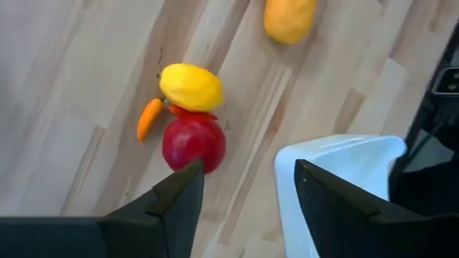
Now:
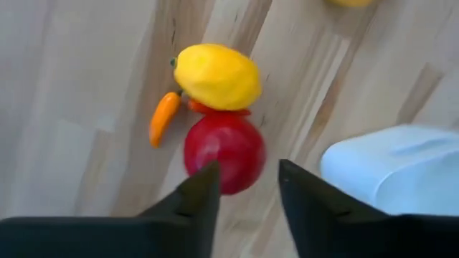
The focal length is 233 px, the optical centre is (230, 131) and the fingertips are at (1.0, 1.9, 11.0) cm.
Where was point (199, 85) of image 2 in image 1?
[176, 91]
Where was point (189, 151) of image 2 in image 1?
[167, 140]
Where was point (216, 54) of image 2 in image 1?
[190, 70]
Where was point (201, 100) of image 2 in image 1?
[178, 103]
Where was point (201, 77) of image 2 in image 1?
[179, 84]
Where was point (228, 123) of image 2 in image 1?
[197, 120]
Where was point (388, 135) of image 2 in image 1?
[325, 140]
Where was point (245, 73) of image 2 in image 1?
[210, 84]
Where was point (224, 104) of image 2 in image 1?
[194, 106]
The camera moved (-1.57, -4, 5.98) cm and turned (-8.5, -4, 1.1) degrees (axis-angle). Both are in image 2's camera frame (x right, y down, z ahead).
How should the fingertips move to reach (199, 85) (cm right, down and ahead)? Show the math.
In image 1: (176, 91)
Lens distortion: small
With the camera's turn undone = (176, 91) rotated by (8.5, 4, -1.1) degrees = (190, 56)
Shift in y = 56 - 85 = -29 px
Pixels from centre = 56 - 131 = -75 px
Depth = (focal length * move down - pixels from centre * move ahead) / shift = (233 * (-4) - (-75) * 5.98) / (-29) = (-932 - (-448.5)) / (-29) = -483.5 / (-29) = 16.7 cm
Right of the camera = (x - centre x) * depth / focal length = (199 - 230) * 16.7 / 233 = -2.2 cm
Down from the camera = (y - centre y) * depth / focal length = (85 - 131) * 16.7 / 233 = -3.3 cm
Offset = (right, down, depth) - fingertips = (-2.2, -3.3, 16.7) - (1.0, 1.9, 11.0) = (-3.2, -5.2, 5.7) cm
Is that point where the fingertips would close? no
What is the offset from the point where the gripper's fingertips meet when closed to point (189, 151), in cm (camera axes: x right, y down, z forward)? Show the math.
In image 1: (167, 140)
Lens distortion: small
With the camera's turn undone = (167, 140) rotated by (8.5, 4, -1.1) degrees = (184, 106)
Shift in y = 106 - 151 = -45 px
Pixels from centre = 106 - 131 = -25 px
Depth = (focal length * move down - pixels from centre * move ahead) / shift = (233 * (-4) - (-25) * 5.98) / (-45) = (-932 - (-149.5)) / (-45) = -782.5 / (-45) = 17.4 cm
Right of the camera = (x - centre x) * depth / focal length = (189 - 230) * 17.4 / 233 = -3.1 cm
Down from the camera = (y - centre y) * depth / focal length = (151 - 131) * 17.4 / 233 = 1.5 cm
Offset = (right, down, depth) - fingertips = (-3.1, 1.5, 17.4) - (1.0, 1.9, 11.0) = (-4.1, -0.4, 6.4) cm
Is that point where the fingertips would close? no
